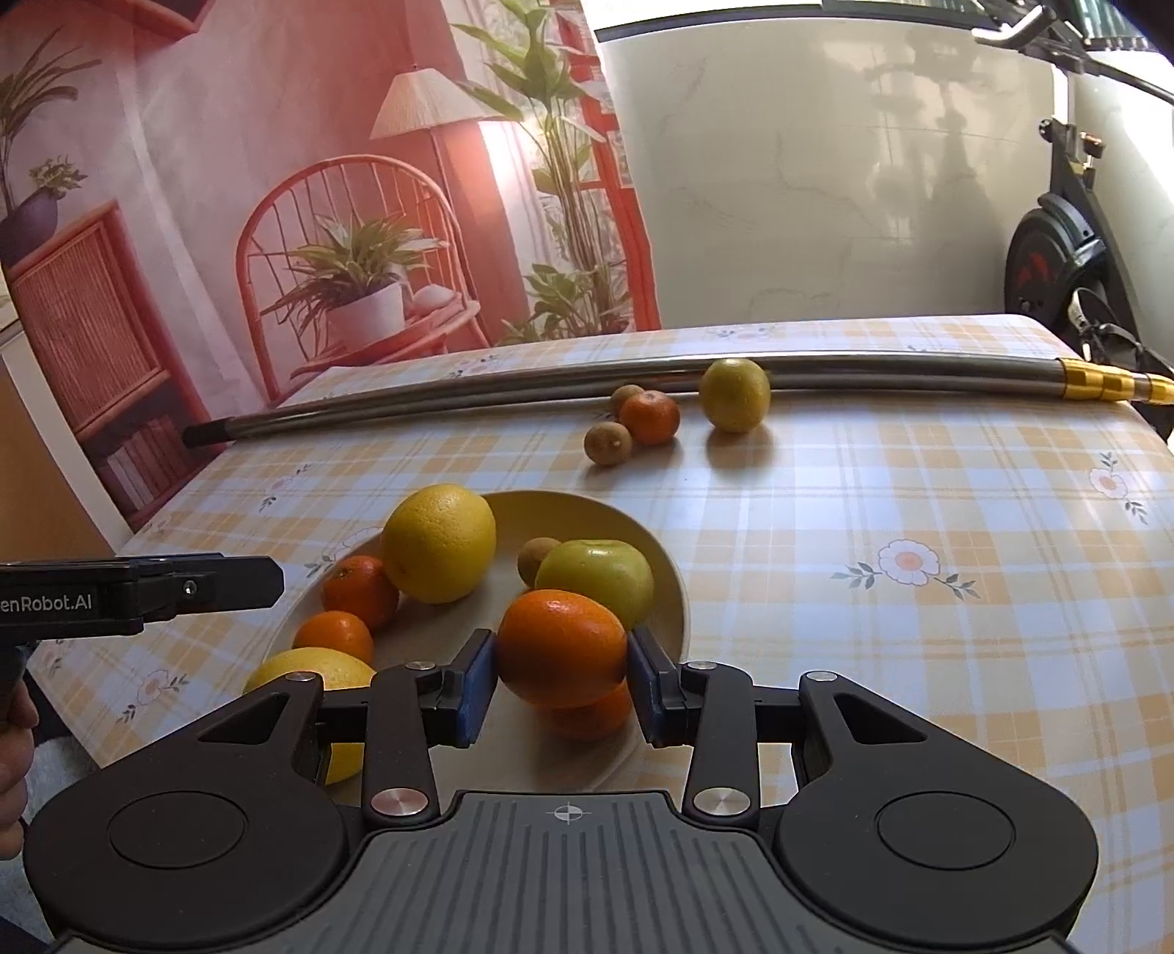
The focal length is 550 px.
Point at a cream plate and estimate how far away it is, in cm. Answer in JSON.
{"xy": [515, 753], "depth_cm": 19.0}
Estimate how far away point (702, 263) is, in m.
1.280
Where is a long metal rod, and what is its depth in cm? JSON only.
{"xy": [789, 369], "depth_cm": 34.1}
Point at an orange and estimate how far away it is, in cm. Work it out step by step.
Position in the image: (560, 647)
Endpoints: (557, 708), (564, 591)
Size in the image = √((564 - 557)² + (708 - 591)²) = 117 px
Physical size ≈ 2.9 cm
Distance from the camera = focal length · physical size / size in the image = 550 · 2.9 / 117 = 13.6 cm
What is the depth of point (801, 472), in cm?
28.5
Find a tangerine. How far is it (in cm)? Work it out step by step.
Position in the image: (650, 415)
Endpoints: (634, 395), (670, 440)
Size in the image = √((670 - 634)² + (440 - 395)²) = 58 px
Physical size ≈ 3.6 cm
Distance from the camera = focal length · physical size / size in the image = 550 · 3.6 / 58 = 34.1 cm
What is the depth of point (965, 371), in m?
0.290
